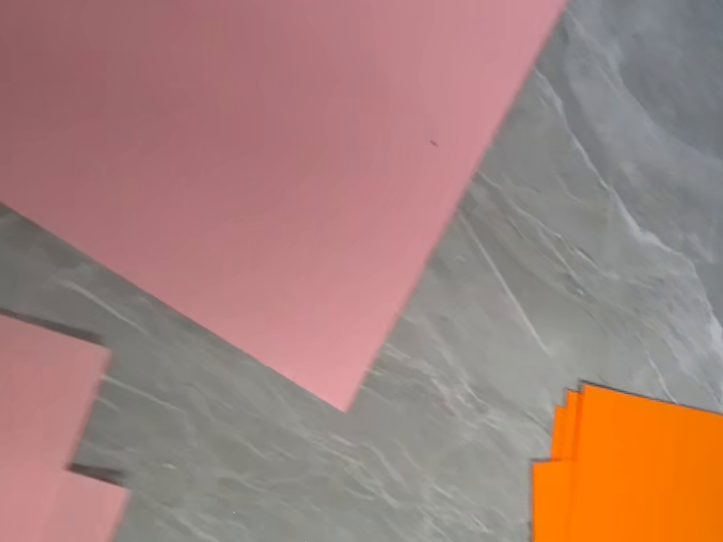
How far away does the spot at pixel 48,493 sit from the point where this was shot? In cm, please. It's roughly 20.5 centimeters from the lens.
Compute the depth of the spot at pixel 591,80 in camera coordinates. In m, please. About 0.299 meters.
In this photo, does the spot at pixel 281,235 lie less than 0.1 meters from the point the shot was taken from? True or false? False.
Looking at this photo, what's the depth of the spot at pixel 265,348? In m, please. Around 0.230 meters.
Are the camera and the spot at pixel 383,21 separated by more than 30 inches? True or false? False.
